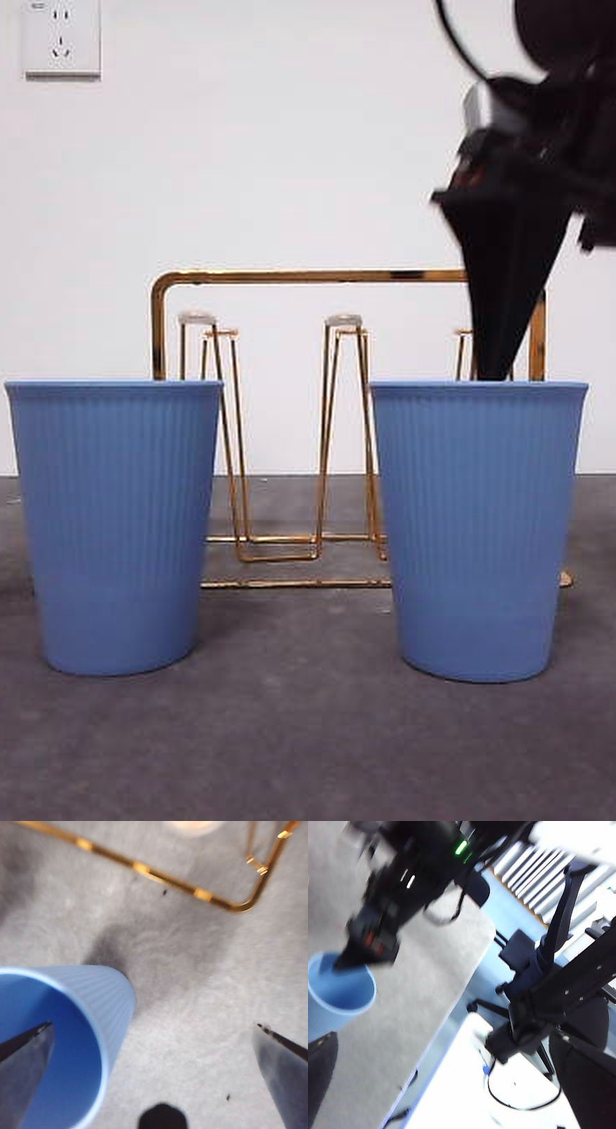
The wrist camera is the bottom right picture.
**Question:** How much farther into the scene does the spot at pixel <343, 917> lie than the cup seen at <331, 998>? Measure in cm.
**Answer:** 15.6 cm

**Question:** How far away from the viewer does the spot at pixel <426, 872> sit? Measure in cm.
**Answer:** 32.2 cm

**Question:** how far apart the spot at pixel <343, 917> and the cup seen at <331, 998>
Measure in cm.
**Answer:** 21.3 cm

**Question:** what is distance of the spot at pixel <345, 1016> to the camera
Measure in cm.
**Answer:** 34.6 cm

